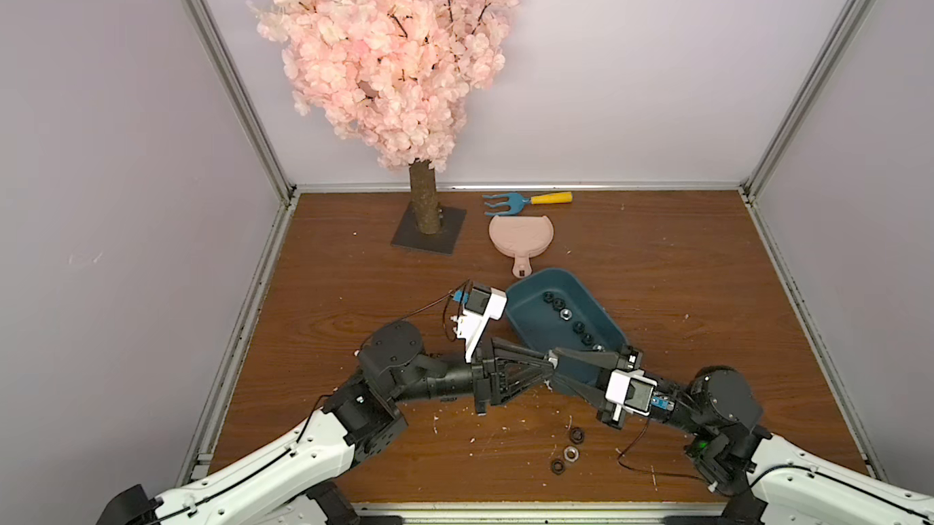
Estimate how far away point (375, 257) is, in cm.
111.6
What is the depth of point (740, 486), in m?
0.581
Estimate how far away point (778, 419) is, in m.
0.873
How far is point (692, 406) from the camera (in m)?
0.569
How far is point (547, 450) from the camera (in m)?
0.838
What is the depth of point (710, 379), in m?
0.555
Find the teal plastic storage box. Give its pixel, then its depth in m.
(548, 304), 1.015 m
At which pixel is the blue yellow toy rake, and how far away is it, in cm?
(513, 204), 118.4 cm
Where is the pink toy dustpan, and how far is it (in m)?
(521, 238), 1.133 m
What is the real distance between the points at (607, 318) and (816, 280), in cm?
54.5
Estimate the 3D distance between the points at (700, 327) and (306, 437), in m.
0.769
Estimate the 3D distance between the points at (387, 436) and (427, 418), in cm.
31.8
